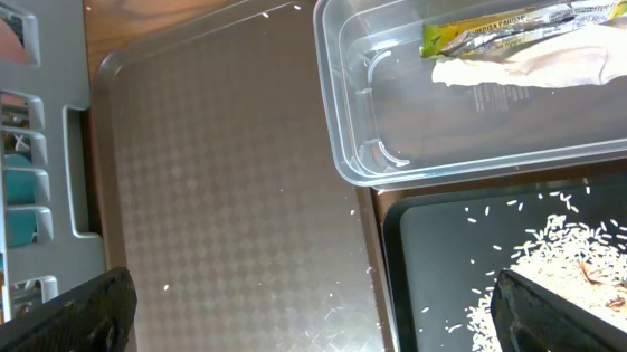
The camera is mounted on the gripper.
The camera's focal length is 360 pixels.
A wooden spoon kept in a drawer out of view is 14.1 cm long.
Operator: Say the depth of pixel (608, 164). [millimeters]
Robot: 266 millimetres
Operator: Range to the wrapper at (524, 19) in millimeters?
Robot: 246 millimetres
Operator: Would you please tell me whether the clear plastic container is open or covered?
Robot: The clear plastic container is open, with no lid on it.
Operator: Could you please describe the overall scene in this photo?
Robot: A brown tray with a checkered texture lies on a wooden surface, with a grey plastic basket to its left. At the right, a clear plastic container holds a yellow-and-black packet and a crumpled white item, and below it a dark tray holds a pile of white, rice-like grains. Two black gripper fingers reach in from the lower corners.
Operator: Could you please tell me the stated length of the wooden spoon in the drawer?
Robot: The wooden spoon is stated to be 14.1 cm long.
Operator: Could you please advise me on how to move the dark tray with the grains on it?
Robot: Keep it level and move it slowly so the loose grains don't spill.
